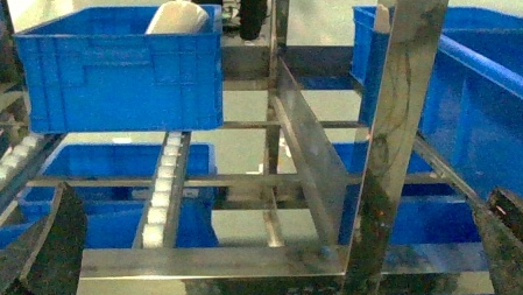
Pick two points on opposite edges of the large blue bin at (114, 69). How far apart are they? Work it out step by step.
Physical size: about 30.6 cm
Opposite edges: (25, 71), (221, 67)
Size in pixels = sqrt((221 - 25)^2 + (71 - 67)^2) = 196 px
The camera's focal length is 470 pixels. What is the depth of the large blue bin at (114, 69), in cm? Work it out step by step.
Distance from the camera = focal length * physical size / size in pixels = 470 * 30.6 / 196 = 73.4 cm
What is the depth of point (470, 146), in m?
0.610
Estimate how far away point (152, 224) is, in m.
0.546
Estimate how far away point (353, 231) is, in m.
0.439
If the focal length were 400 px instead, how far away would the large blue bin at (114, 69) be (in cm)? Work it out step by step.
Distance from the camera = focal length * physical size / size in pixels = 400 * 30.6 / 196 = 62.4 cm
